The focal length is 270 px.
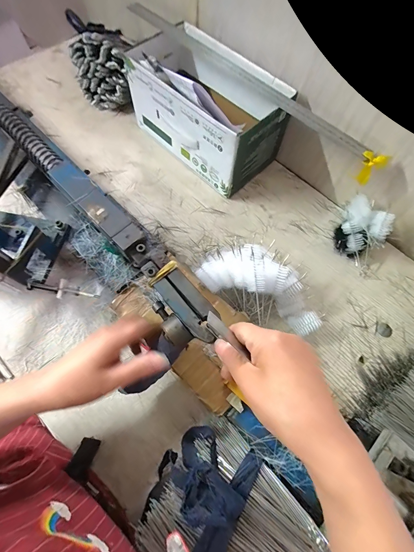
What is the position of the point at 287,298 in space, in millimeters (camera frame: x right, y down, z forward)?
(125, 35, 412)

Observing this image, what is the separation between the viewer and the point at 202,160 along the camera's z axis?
1.629 ft

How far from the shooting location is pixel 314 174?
521mm

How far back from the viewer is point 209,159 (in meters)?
0.48

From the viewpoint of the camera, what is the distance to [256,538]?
276mm

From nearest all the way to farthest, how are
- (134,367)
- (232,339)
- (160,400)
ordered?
(232,339) < (134,367) < (160,400)

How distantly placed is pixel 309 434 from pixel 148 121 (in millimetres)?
587

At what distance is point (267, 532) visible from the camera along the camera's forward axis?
0.905ft

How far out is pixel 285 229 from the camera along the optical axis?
49.3 cm

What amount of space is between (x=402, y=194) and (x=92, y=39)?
629 millimetres

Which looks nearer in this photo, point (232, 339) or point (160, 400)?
point (232, 339)

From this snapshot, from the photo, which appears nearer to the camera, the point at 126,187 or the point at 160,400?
the point at 160,400

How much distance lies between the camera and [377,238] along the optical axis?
1.431ft

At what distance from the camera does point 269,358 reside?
8.16 inches

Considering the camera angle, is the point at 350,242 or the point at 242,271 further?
the point at 350,242

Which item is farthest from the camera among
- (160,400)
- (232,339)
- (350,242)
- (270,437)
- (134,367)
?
(350,242)

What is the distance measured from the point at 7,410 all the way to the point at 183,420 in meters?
0.21

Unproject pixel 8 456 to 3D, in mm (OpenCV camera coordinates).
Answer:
(-246, 224, 331)

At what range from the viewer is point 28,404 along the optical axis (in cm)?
25.1

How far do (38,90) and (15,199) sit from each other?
326 mm

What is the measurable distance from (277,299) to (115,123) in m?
0.52

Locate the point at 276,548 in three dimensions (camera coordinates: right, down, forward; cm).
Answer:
(7.0, 27.6, 27.0)

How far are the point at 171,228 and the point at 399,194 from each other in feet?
1.27
